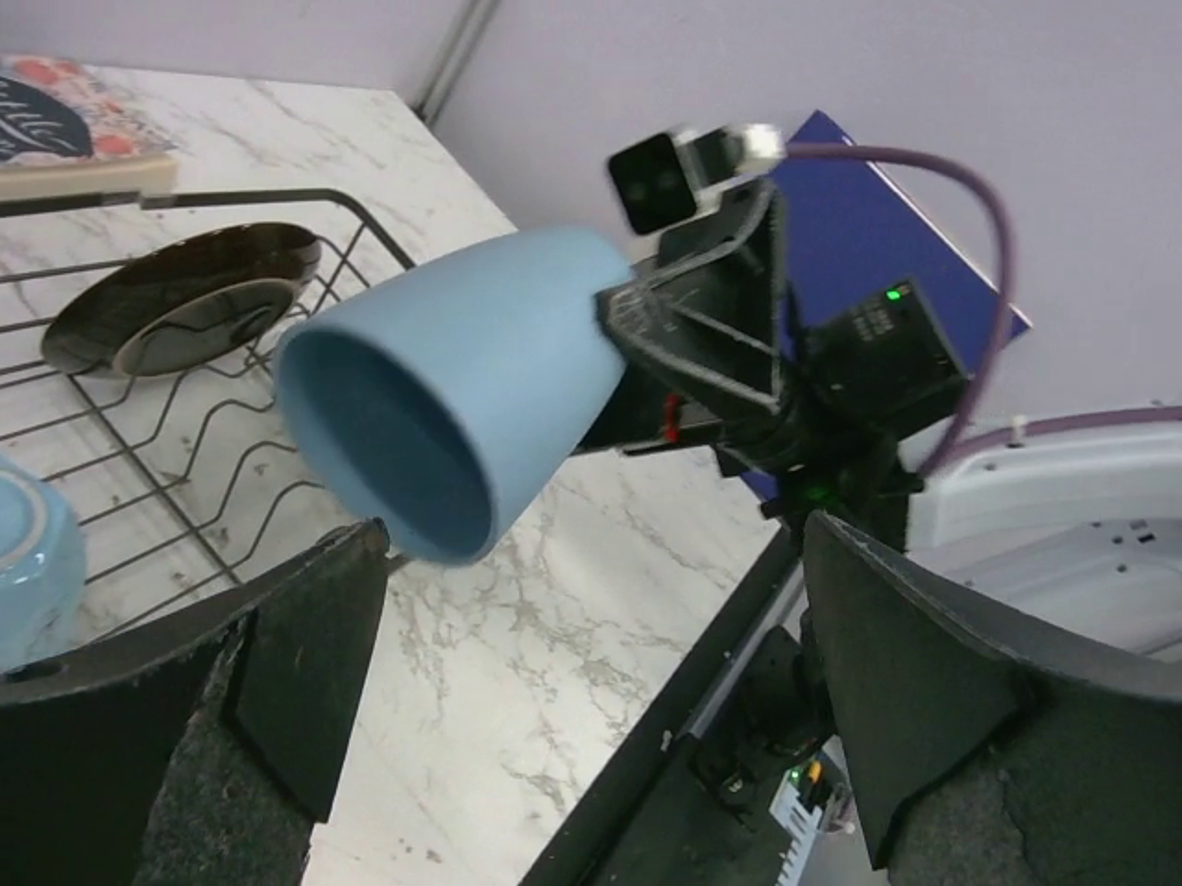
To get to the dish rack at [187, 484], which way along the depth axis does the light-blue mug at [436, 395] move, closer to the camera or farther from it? farther
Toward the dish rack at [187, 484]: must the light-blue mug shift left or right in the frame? left
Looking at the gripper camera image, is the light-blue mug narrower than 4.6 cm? No.
